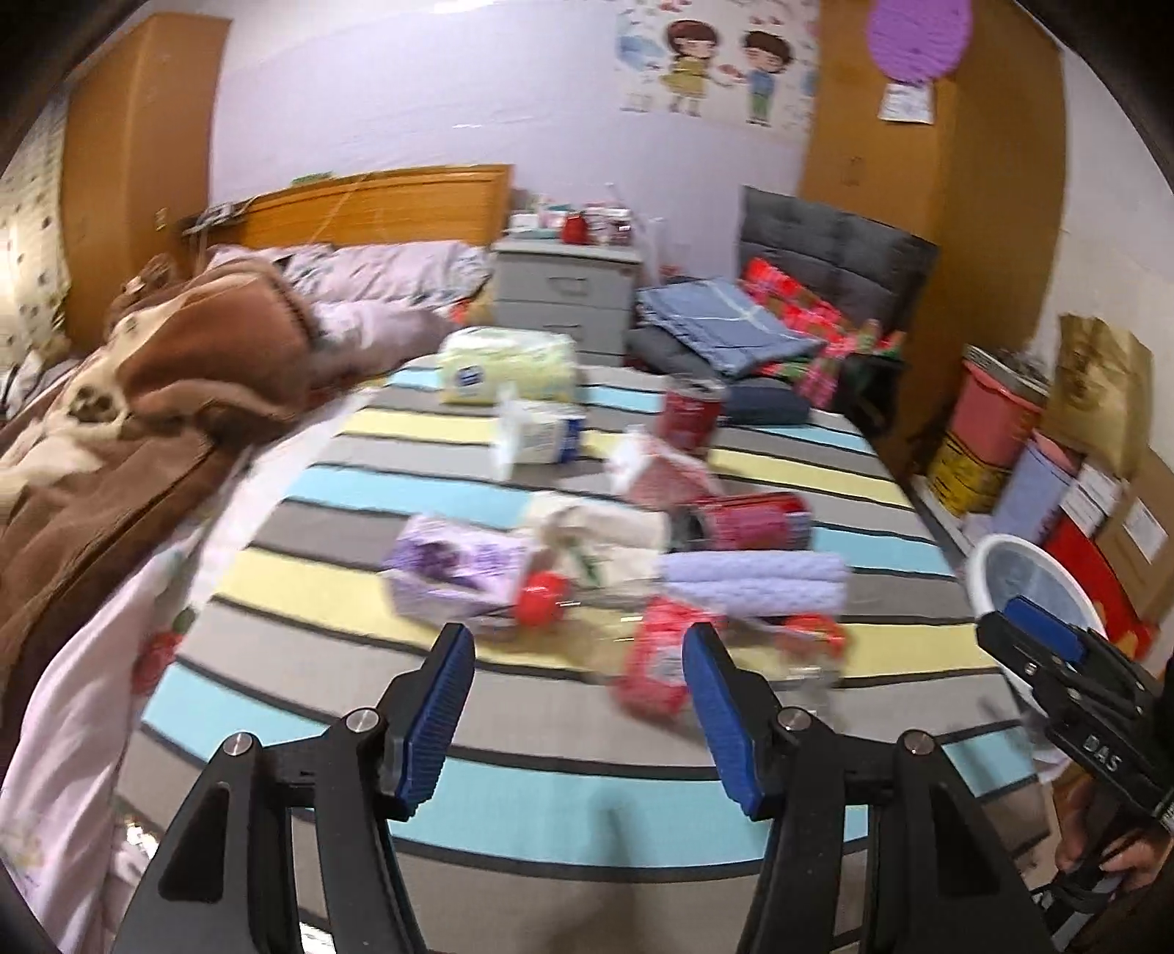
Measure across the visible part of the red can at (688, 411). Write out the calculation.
Physical span ≈ 4.2 cm
Edge pixels: (663, 403), (717, 422)
Span in the image = √((717 − 663)² + (422 − 403)²) = 57 px
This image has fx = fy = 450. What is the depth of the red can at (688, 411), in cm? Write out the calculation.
Depth = focal length × physical span ÷ span in the image = 450 × 4.2 ÷ 57 = 33.2 cm
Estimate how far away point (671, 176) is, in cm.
121.4
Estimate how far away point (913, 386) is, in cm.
88.1
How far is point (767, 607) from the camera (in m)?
0.22
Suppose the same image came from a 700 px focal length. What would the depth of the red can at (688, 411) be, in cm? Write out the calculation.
Depth = focal length × physical span ÷ span in the image = 700 × 4.2 ÷ 57 = 51.6 cm
